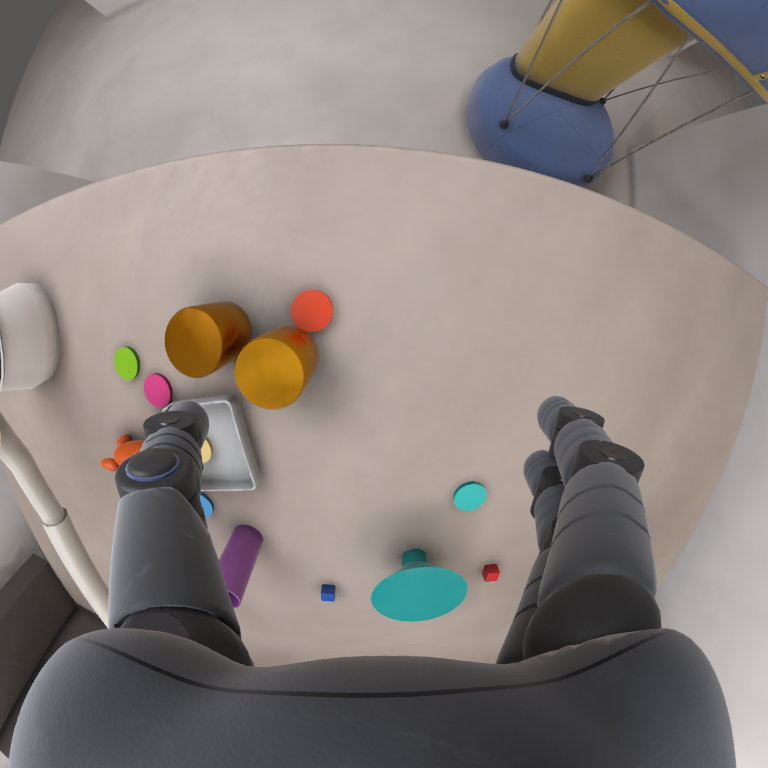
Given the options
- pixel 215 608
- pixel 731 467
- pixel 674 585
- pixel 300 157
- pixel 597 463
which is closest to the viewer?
pixel 215 608

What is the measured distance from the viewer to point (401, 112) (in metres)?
0.889

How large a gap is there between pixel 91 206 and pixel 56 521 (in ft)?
1.507

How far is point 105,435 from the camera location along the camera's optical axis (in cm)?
44.0

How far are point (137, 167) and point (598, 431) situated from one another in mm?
1604

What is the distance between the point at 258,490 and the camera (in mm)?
472

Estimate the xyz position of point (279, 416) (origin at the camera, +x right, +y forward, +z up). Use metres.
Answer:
(-0.142, 0.436, -0.044)

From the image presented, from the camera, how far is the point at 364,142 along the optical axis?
92.4 cm

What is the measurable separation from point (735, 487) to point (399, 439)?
1011 mm

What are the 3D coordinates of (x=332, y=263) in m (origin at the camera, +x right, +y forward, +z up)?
(-0.062, 0.380, 0.146)

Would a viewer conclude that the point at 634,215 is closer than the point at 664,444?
Yes

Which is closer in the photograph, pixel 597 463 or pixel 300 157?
pixel 597 463

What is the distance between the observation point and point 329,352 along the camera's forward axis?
41.2cm

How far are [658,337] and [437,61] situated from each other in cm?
122.7

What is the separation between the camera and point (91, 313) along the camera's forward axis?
37.7 cm

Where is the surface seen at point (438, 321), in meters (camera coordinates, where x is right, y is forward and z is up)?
(0.068, 0.405, 0.078)

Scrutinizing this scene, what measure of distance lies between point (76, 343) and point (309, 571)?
58.1 centimetres

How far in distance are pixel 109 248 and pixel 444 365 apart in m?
0.530

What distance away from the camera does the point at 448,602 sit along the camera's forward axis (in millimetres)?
443

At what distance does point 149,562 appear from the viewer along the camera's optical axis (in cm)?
4.8

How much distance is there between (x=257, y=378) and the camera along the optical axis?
32.9 cm

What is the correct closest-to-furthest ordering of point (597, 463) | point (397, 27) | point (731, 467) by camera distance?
point (597, 463)
point (731, 467)
point (397, 27)

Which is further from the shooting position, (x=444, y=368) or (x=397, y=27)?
(x=397, y=27)
